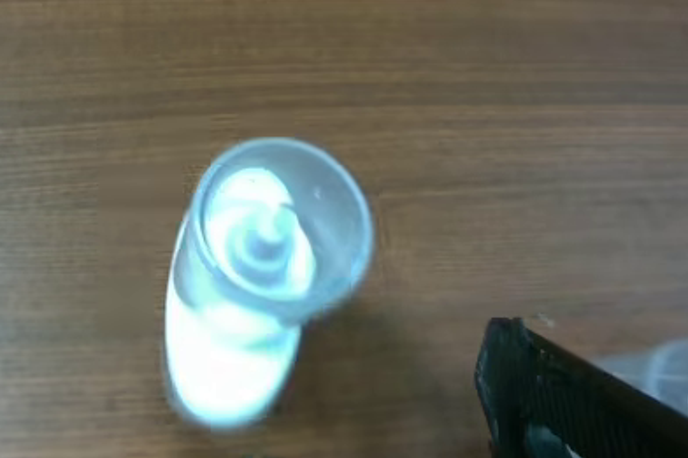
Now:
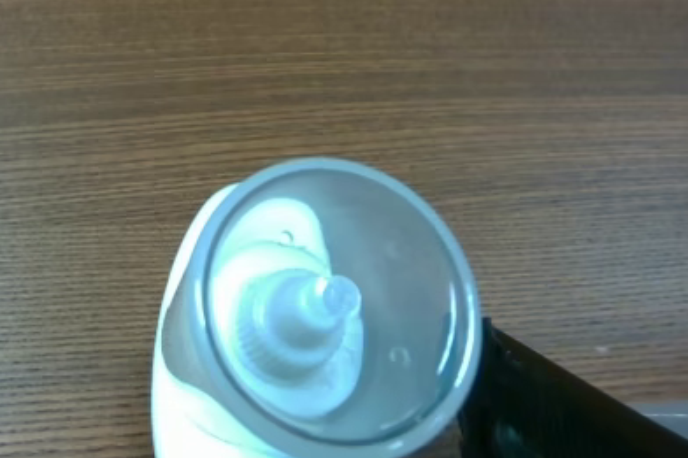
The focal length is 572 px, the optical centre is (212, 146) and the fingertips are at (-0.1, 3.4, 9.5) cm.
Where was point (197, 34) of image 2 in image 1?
[204, 47]
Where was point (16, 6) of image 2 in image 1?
[50, 21]
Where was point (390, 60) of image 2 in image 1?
[373, 72]
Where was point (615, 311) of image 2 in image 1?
[563, 290]
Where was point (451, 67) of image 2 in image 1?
[428, 79]
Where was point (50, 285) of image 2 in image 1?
[78, 256]
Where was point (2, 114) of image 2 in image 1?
[38, 115]
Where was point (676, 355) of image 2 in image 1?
[614, 329]
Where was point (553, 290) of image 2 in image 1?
[510, 270]
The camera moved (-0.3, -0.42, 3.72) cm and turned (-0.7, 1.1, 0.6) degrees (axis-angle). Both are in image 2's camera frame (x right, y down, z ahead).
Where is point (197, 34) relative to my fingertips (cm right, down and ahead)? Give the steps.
Match in image 1: (204, 47)
Lens distortion: small
Corrected for the turn = (204, 47) rotated by (0.7, -1.1, -0.6) degrees = (192, 40)
Shift in y = 40 - 34 = 6 px, too small to triangulate
Depth ≈ 24.1 cm
Right of the camera = (x - centre x) × depth / focal length = (197 - 212) × 24.1 / 572 = -0.6 cm
Down from the camera = (y - centre y) × depth / focal length = (34 - 146) × 24.1 / 572 = -4.7 cm
From the fingertips = (right, down, depth) - fingertips = (-0.6, -4.7, 24.1) - (-0.1, 3.4, 9.5) = (-0.5, -8.1, 14.6) cm
Is that point where the fingertips would close? no
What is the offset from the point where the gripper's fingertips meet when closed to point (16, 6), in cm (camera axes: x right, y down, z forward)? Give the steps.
Match in image 1: (50, 21)
Lens distortion: small
Corrected for the turn = (50, 21) rotated by (0.7, -1.1, -0.6) degrees = (36, 15)
Shift in x = 36 - 16 = 20 px
Pixels from centre = 36 - 212 = -176 px
Depth = (focal length × move right - pixels from centre × move ahead) / shift = (572 × (-0.3) - (-176) × 3.72) / 20 = (-171.6 - (-654.72)) / 20 = 483.12 / 20 = 24.2 cm
Right of the camera = (x - centre x) × depth / focal length = (16 - 212) × 24.2 / 572 = -8.3 cm
Down from the camera = (y - centre y) × depth / focal length = (6 - 146) × 24.2 / 572 = -5.9 cm
From the fingertips = (right, down, depth) - fingertips = (-8.3, -5.9, 24.2) - (-0.1, 3.4, 9.5) = (-8.2, -9.3, 14.7) cm
Is that point where the fingertips would close? no
